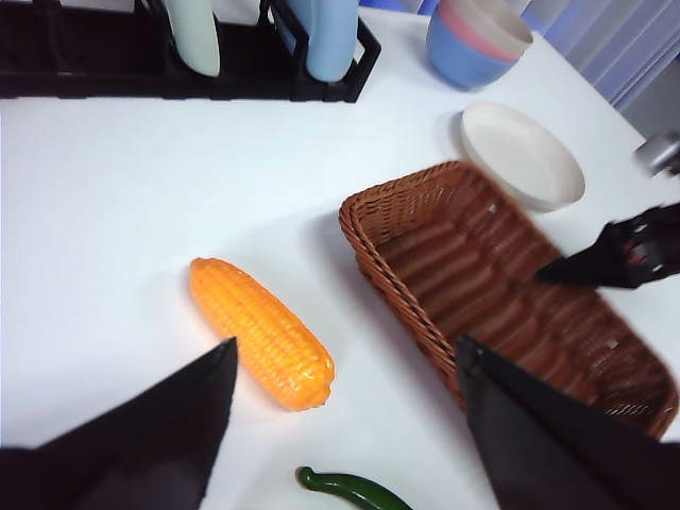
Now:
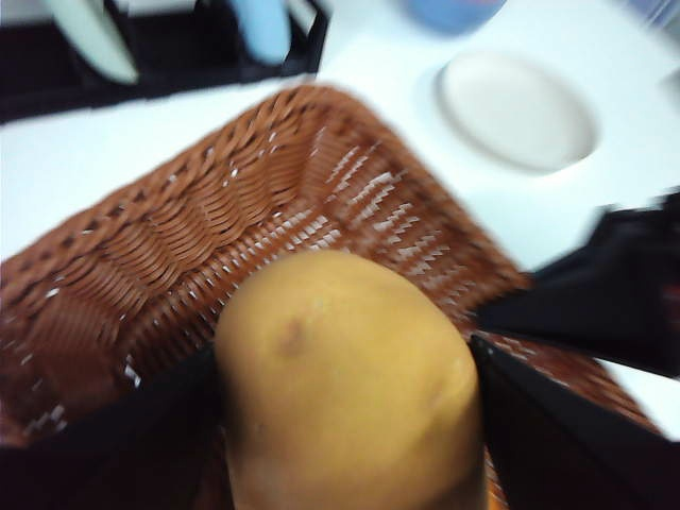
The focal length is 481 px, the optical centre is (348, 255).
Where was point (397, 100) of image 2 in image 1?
[422, 134]
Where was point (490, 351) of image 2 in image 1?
on the gripper
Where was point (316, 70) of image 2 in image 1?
[353, 101]
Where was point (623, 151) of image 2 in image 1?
[603, 202]
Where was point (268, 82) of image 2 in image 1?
[313, 104]
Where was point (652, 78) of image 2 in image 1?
[621, 148]
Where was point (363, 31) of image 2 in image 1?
[391, 74]
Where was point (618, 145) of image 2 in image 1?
[599, 196]
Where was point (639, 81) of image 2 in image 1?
[611, 149]
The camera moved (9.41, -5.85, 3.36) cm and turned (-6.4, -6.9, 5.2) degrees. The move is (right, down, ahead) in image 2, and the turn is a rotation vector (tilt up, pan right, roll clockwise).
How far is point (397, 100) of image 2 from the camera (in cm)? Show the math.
Match in image 1: (422, 134)
Lens distortion: small
Corrected for the turn = (422, 134) rotated by (6.4, 6.9, -5.2) degrees = (472, 62)
Shift in x = 472 - 397 = 75 px
Pixels from centre = 472 - 348 = 124 px
Depth = (focal length × move right - pixels from centre × move ahead) / shift = (481 × 9.41 - 124 × 3.36) / 75 = (4526.21 - 416.64) / 75 = 4109.57 / 75 = 54.8 cm
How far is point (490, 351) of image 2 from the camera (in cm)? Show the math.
Match in image 1: it moves with the camera, so can't triangulate
Estimated depth ≈ 11.8 cm
